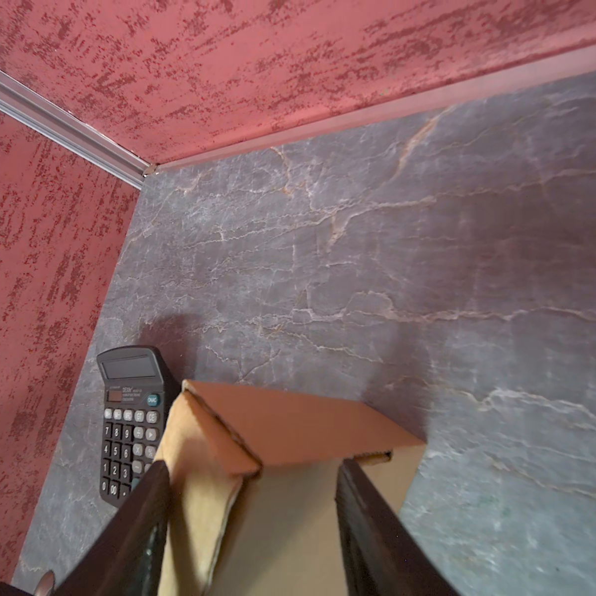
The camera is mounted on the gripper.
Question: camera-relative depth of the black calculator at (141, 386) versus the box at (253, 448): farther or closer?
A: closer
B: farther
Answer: B

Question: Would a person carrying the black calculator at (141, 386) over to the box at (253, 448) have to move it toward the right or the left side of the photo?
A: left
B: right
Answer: B

